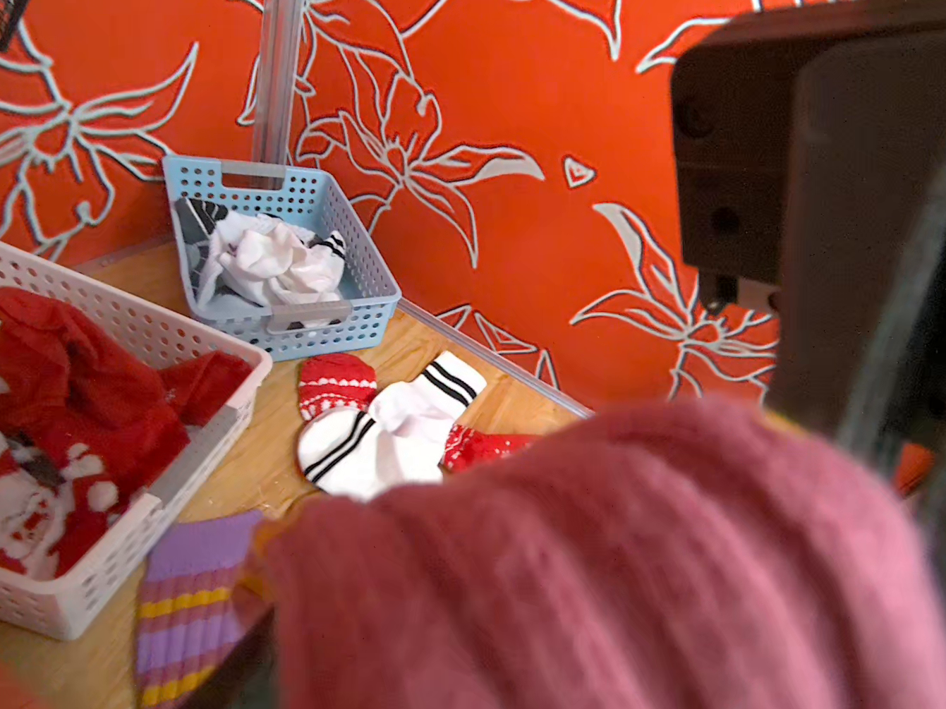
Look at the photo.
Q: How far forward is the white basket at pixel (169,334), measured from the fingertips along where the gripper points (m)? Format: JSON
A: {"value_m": 0.310}
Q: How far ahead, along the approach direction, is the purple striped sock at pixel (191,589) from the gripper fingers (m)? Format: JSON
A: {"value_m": 0.156}
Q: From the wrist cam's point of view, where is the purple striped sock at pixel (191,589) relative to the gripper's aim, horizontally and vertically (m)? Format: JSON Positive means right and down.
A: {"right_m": -0.222, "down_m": 0.232}
